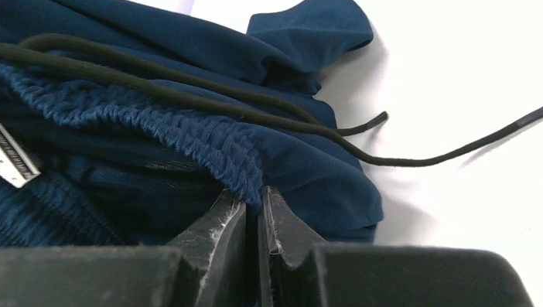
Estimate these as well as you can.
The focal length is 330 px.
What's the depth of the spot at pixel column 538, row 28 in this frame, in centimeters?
Roughly 25.3 cm from the viewpoint.
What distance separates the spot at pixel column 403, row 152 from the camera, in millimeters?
Close to 307 mm.
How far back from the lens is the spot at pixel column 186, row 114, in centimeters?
About 13.4 cm from the camera.
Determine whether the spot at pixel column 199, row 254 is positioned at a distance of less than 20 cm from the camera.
yep
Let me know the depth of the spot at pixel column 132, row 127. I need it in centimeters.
11.9 cm.
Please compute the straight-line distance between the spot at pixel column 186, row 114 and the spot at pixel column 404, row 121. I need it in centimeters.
About 23.6 cm.
